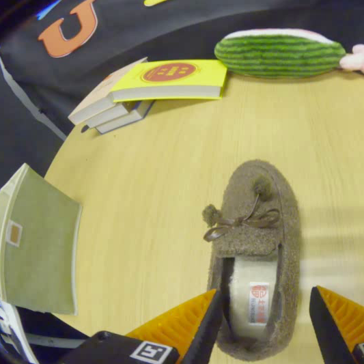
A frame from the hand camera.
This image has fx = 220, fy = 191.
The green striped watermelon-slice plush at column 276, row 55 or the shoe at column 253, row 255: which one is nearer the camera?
the shoe
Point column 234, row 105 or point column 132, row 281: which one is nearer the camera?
point column 132, row 281
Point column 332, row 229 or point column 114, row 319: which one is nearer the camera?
point column 332, row 229
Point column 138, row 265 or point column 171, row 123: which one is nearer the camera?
point column 138, row 265
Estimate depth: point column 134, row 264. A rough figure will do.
12 inches
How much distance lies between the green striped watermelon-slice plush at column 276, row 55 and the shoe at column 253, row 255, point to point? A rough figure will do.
18 inches
